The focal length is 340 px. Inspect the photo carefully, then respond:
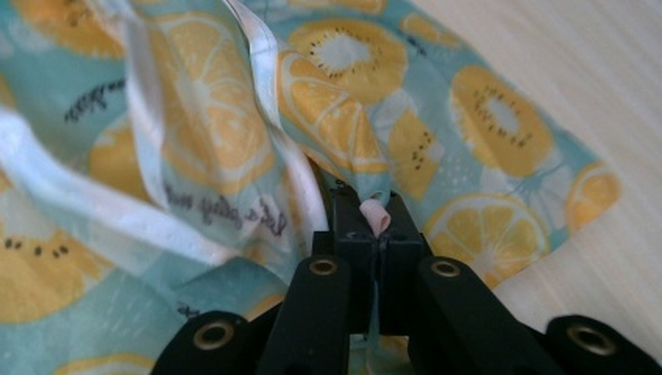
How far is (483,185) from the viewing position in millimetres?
130

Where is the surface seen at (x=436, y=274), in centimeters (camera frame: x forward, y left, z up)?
(6.6, -2.1, -1.7)

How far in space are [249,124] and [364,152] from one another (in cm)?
4.9

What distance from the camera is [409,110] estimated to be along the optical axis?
14.8 centimetres

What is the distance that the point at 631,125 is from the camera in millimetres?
176

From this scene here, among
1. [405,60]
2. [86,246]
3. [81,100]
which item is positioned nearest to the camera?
[86,246]

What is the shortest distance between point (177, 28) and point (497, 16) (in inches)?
6.81

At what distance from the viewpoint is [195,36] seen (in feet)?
0.479

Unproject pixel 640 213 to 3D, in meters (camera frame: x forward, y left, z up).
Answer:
(0.159, -0.147, -0.012)

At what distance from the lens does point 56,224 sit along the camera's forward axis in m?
0.104

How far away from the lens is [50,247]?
100 millimetres

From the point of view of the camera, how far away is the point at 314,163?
12.3 centimetres

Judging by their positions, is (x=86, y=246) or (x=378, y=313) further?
(x=86, y=246)

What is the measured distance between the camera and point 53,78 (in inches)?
5.29

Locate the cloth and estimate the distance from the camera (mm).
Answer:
(234, 157), 119 mm

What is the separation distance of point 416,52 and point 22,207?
0.166 meters

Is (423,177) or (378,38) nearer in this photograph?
(423,177)

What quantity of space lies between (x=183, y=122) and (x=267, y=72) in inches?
1.43
